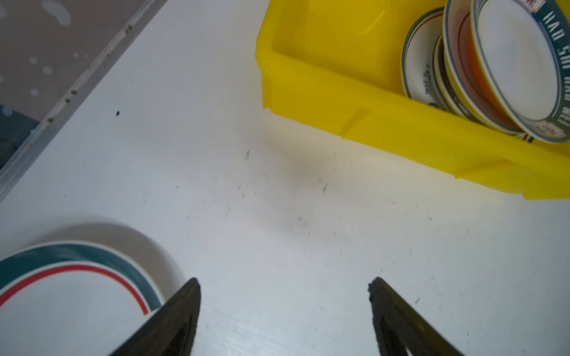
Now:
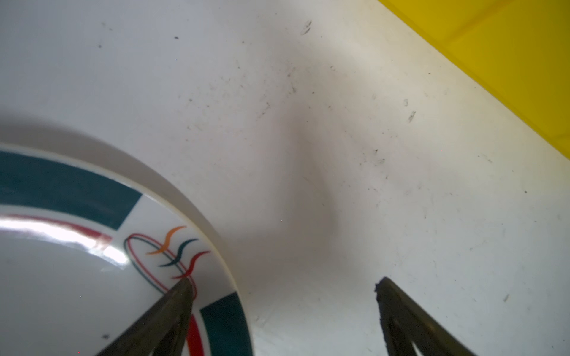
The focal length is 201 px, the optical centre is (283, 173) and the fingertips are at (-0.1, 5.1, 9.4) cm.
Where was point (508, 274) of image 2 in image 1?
[417, 283]
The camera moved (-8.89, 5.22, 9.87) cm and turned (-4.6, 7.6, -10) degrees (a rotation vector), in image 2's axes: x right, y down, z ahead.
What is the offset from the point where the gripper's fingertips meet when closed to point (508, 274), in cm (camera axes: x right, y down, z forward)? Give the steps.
Same point in image 1: (417, 283)
Lens distortion: small
Without the rotation = (417, 283) rotated by (4.6, -7.6, 10) degrees = (360, 273)
Parallax in x = 360 - 508 = -148 px
Pixels from centre = 360 - 283 = 77 px
Depth = (focal length * move right - pixels from centre * move ahead) / parallax = (201 * (-8.89) - 77 * 9.87) / (-148) = (-1786.89 - 759.99) / (-148) = -2546.88 / (-148) = 17.2 cm
Right of the camera: about 19.3 cm
Down from the camera: about 8.1 cm
From the fingertips = (right, down, depth) - fingertips = (19.3, 8.1, 17.2) - (-0.1, 5.1, 9.4) = (19.4, 3.0, 7.8) cm
Between the fingers? no
